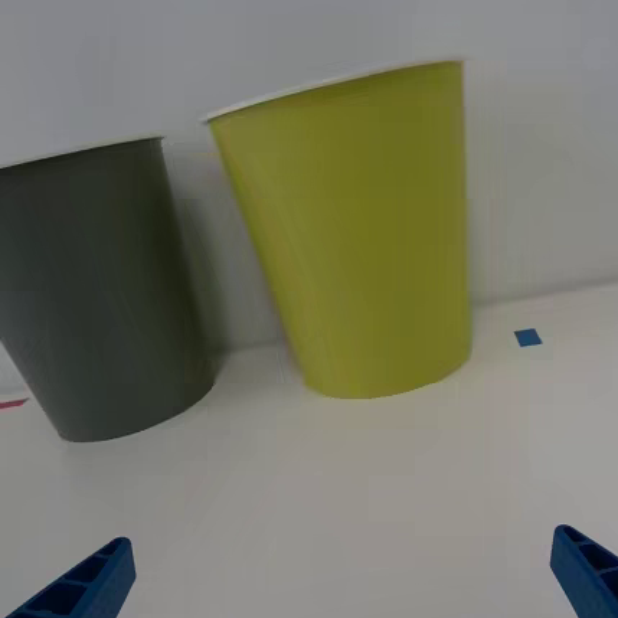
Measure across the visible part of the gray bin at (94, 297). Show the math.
Real size ≈ 23.1 cm
Edges: (59, 156), (129, 434)
Apparent size = √((129 − 59)² + (434 − 156)²) = 287 px
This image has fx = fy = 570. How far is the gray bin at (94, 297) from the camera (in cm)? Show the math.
Depth = focal length × real size / apparent size = 570 × 23.1 / 287 = 45.9 cm
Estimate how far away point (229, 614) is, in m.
0.281
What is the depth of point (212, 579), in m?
0.306
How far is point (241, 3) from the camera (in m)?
0.495
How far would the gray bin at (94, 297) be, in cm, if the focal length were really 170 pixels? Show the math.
Depth = focal length × real size / apparent size = 170 × 23.1 / 287 = 13.7 cm
